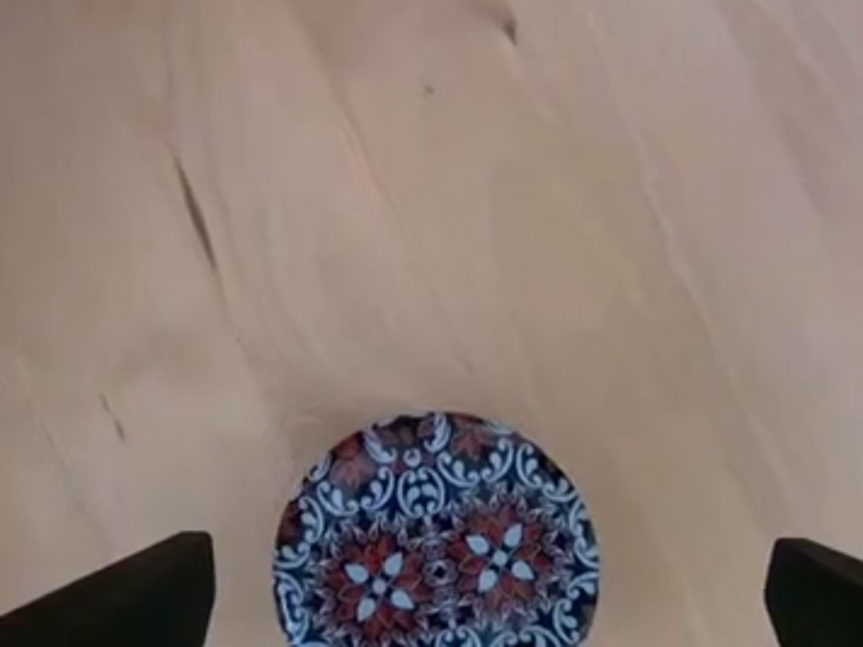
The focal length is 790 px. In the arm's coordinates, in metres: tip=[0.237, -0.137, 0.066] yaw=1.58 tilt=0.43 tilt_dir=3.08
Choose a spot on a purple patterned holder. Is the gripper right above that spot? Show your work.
Purple patterned holder: pixel (437, 560)
Spot straight below the gripper: (463, 550)
Offset right in the picture ≈ -0.004 m
Offset up in the picture ≈ -0.002 m
Picture right, in the arm's axes = (cos(yaw), sin(yaw)) = (cos(1.58), sin(1.58)) = (-0.009, 1.000)
Picture up, in the arm's axes = (-sin(yaw), cos(yaw)) = (-1.000, -0.009)
Move = offset right × picture right + offset up × picture up = -0.004 × (-0.009, 1.000) + (-0.002) × (-1.000, -0.009) = (0.002, -0.004) m
Target = tip + move = (0.237, -0.137) + (0.002, -0.004) = (0.239, -0.141) m
Distance to move = √(0.002² + (-0.004)²) = 0.004 m
Lined up (within 0.02 m)? 0.004 < 0.02, so yes
